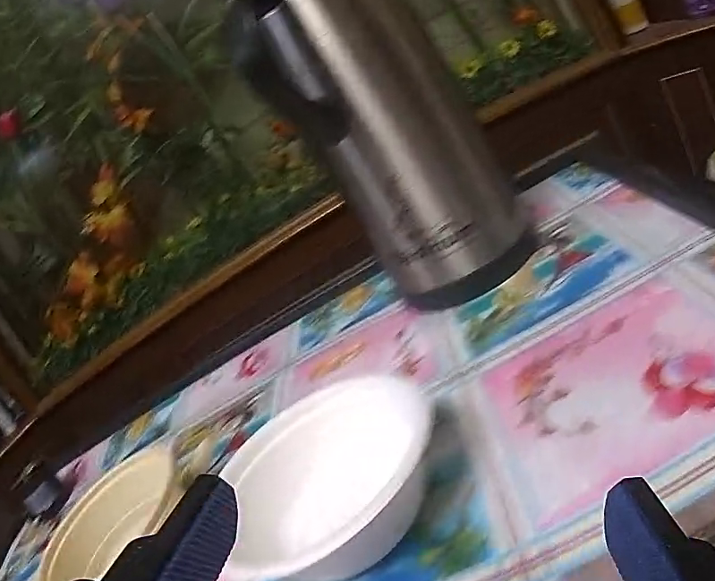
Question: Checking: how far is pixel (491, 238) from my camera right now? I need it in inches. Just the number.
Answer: 15.4

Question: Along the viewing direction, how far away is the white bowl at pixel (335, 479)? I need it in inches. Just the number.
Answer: 11.3

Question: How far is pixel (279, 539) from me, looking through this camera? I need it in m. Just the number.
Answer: 0.262

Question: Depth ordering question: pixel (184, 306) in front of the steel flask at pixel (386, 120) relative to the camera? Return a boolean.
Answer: false

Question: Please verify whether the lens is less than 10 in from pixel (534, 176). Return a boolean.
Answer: false

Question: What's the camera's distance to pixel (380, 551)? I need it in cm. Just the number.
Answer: 21.8

